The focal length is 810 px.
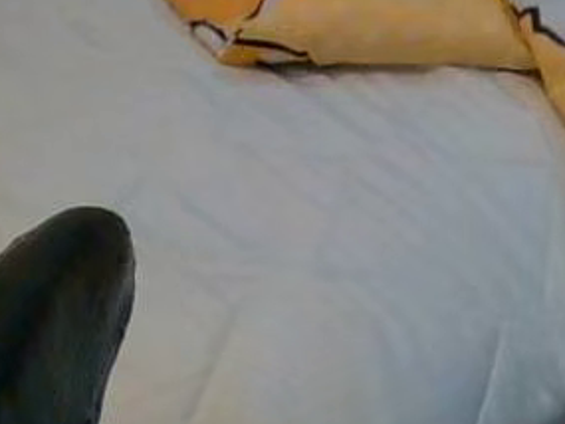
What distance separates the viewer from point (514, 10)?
538 millimetres

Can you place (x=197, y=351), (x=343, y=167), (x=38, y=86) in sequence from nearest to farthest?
(x=197, y=351) → (x=343, y=167) → (x=38, y=86)

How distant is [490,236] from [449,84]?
0.444ft

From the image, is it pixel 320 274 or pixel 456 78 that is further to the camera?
pixel 456 78

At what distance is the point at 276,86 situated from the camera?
555 mm

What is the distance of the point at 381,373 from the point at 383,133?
0.563ft

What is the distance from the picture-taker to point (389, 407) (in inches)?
14.50

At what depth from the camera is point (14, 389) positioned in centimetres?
6.9

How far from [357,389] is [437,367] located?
40mm

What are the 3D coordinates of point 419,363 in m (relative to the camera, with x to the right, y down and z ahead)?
(0.064, 0.071, 0.381)

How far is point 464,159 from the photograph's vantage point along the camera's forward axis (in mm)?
468

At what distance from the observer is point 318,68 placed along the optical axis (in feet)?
1.856

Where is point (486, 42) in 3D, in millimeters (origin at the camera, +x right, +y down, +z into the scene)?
(134, -111, 527)

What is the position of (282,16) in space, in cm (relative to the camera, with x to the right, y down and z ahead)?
(0.0, -13.6, 56.8)

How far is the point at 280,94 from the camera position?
1.795 ft

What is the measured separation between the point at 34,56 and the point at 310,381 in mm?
401

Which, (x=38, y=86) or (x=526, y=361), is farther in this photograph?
(x=38, y=86)

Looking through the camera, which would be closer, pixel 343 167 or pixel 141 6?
pixel 343 167

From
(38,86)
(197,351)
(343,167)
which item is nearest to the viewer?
(197,351)

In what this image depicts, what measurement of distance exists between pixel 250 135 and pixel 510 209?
0.552ft

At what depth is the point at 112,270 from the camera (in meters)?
0.101

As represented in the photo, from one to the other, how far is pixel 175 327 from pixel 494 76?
0.886 ft

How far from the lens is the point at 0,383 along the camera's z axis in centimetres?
6.8
